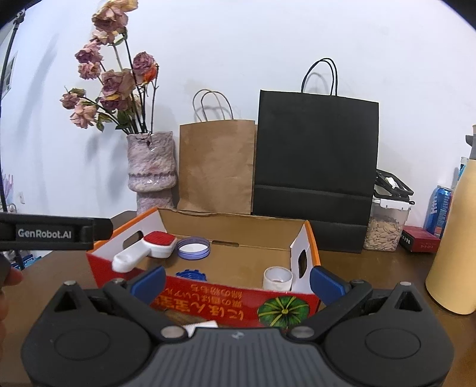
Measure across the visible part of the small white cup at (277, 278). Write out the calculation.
True span ≈ 4.4 cm
Edges: (263, 277), (292, 280)
Span in pixels = √((292 - 263)² + (280 - 277)²) = 29 px
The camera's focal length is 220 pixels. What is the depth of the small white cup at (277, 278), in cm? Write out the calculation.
Distance from the camera = focal length × true span / span in pixels = 220 × 4.4 / 29 = 33.4 cm
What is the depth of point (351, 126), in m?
0.364
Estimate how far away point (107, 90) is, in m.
0.353
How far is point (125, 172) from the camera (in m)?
0.651
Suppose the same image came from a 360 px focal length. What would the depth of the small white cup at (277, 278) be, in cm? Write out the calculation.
Distance from the camera = focal length × true span / span in pixels = 360 × 4.4 / 29 = 54.6 cm
